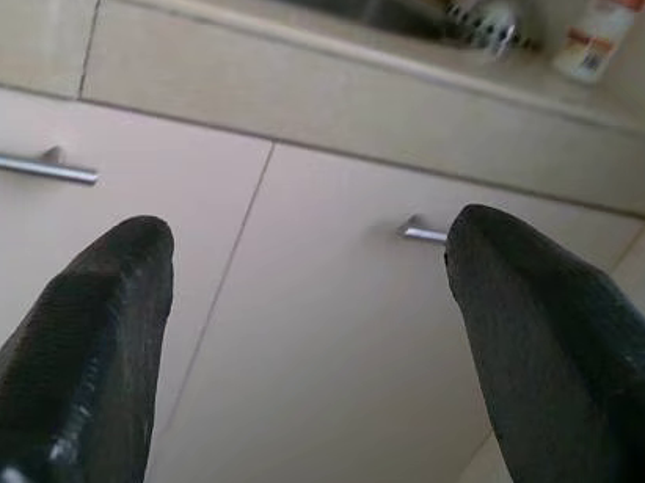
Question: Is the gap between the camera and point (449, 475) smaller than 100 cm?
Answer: yep

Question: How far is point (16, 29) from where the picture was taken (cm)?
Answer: 34.4 cm

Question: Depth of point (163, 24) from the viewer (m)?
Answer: 0.372 m

